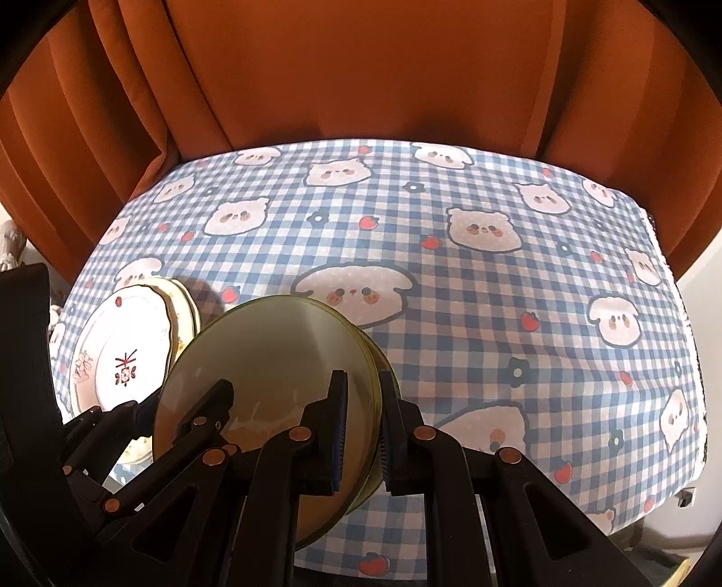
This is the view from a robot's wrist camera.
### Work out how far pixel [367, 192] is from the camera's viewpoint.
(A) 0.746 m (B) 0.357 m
B

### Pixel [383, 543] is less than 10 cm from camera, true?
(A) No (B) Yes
A

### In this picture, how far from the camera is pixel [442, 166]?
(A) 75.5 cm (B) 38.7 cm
B

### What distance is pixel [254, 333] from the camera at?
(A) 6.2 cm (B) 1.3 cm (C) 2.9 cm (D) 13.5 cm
D

